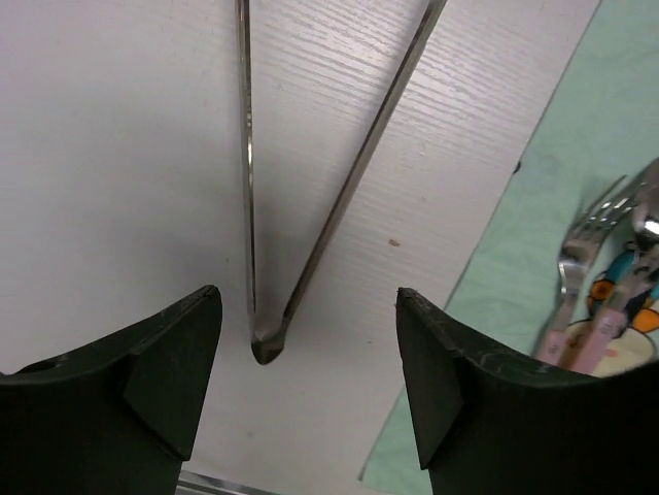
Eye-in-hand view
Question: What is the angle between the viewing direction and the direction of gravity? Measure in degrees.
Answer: 18°

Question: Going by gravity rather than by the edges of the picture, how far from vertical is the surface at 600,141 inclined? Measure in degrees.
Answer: 89°

